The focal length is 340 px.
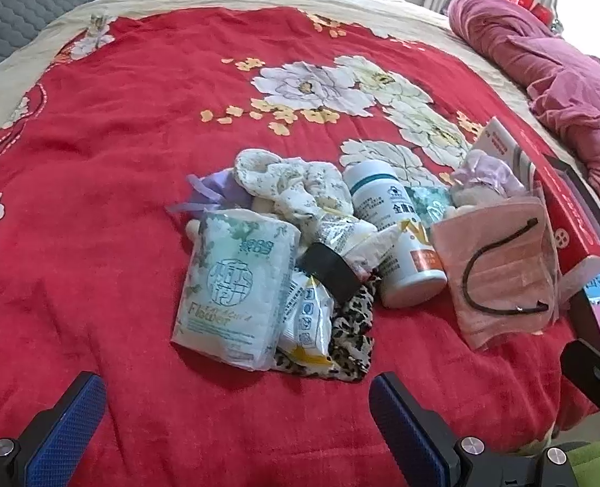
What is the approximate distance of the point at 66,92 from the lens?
33.6 centimetres

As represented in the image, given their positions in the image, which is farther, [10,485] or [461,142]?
[461,142]

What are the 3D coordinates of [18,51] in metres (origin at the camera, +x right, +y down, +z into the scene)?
(-0.579, -0.459, 0.456)

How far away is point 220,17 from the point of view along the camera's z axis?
0.529 m

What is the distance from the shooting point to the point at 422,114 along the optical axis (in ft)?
1.436

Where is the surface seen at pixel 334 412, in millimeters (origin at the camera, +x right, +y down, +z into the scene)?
(22, 92, 170)

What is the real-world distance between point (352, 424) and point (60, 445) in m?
0.150

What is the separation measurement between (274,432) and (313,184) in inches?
6.79

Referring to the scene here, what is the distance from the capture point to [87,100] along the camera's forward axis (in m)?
0.323

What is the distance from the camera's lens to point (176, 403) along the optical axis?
0.504 feet

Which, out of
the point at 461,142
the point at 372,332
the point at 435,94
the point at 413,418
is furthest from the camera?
the point at 435,94

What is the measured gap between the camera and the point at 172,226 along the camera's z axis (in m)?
0.224

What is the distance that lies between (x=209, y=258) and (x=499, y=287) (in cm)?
19.1

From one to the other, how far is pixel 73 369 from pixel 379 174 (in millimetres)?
248

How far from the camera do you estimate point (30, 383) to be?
13.5 centimetres

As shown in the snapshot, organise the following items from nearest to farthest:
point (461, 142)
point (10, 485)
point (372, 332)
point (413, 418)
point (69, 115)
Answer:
point (10, 485)
point (413, 418)
point (372, 332)
point (69, 115)
point (461, 142)

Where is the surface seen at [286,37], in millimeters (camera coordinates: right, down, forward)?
(-7, -370, 525)

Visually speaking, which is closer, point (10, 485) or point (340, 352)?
point (10, 485)

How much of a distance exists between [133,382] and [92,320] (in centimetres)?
4.9

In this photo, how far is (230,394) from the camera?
16.5 centimetres

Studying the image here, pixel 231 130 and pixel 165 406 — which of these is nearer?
pixel 165 406

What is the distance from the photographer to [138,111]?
0.312 m

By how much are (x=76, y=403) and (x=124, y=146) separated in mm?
263
